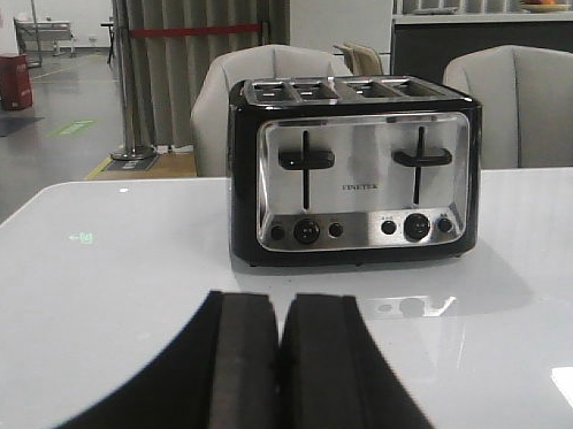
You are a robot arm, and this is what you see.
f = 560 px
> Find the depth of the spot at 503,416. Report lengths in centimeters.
38.9 cm
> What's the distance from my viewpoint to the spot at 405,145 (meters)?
0.560 m
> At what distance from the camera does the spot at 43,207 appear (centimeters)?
80.5 cm
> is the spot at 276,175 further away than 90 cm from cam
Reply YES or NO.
NO
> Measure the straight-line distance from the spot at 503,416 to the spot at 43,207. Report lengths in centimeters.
66.1 cm
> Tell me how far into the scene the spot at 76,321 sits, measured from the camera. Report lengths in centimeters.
51.5 cm
